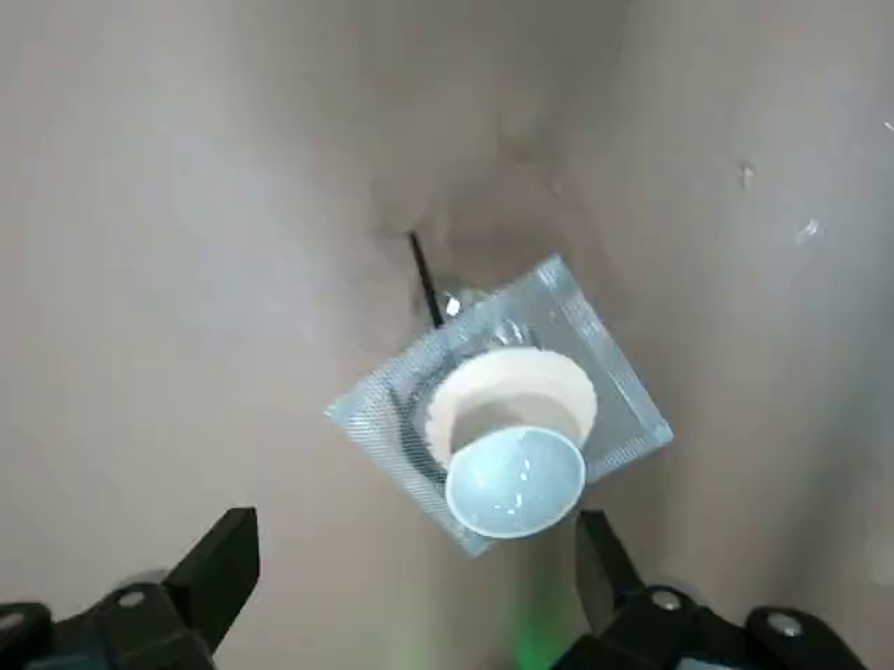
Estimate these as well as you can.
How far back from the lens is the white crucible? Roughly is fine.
~25 cm
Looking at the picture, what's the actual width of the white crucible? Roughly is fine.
~7 cm
